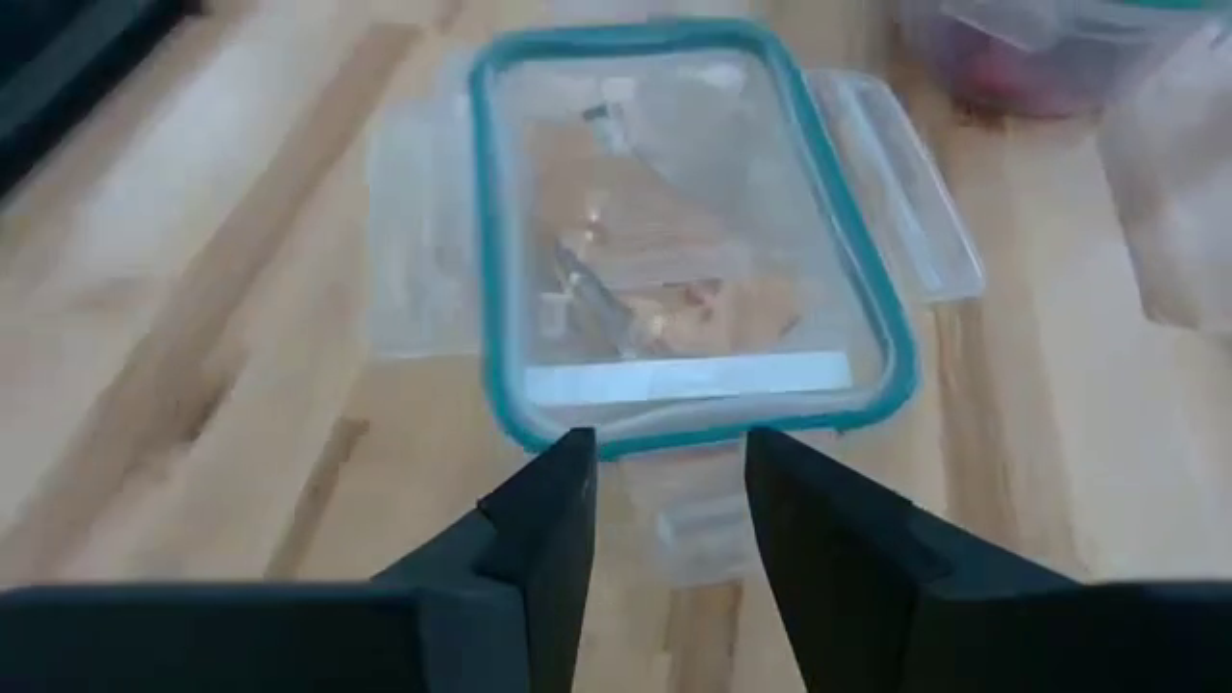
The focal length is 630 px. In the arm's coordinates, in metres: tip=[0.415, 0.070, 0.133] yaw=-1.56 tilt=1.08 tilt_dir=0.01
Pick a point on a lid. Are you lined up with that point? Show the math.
Lid: at (695, 318)
Where the gripper would land, going straight down: (654, 653)
Offset right in the image: about 0.020 m
Offset up in the image: about 0.126 m
Image right, in the arm's axes = (cos(yaw), sin(yaw)) = (cos(-1.56), sin(-1.56)) = (0.011, -1.000)
Image up, in the arm's axes = (-sin(yaw), cos(yaw)) = (1.000, 0.011)
Move = offset right * image right + offset up * image up = 0.020 * (0.011, -1.000) + 0.126 * (1.000, 0.011) = (0.126, -0.019) m
Goal = tip + move = (0.415, 0.070) + (0.126, -0.019) = (0.541, 0.051) m
Distance to move = sqrt(0.126^2 + (-0.019)^2) = 0.127 m
Lined up (within 0.02 m)? 0.127 >= 0.02, so no
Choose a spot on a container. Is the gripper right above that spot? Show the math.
Container: at (1028, 56)
Where the gripper would land, going straight down: (654, 653)
Offset right in the image: about 0.183 m
Offset up in the image: about 0.241 m
Image right, in the arm's axes = (cos(yaw), sin(yaw)) = (cos(-1.56), sin(-1.56)) = (0.011, -1.000)
Image up, in the arm's axes = (-sin(yaw), cos(yaw)) = (1.000, 0.011)
Move = offset right * image right + offset up * image up = 0.183 * (0.011, -1.000) + 0.241 * (1.000, 0.011) = (0.243, -0.180) m
Goal = tip + move = (0.415, 0.070) + (0.243, -0.180) = (0.658, -0.110) m
Distance to move = sqrt(0.243^2 + (-0.180)^2) = 0.302 m
Lined up (within 0.02 m)? 0.302 >= 0.02, so no
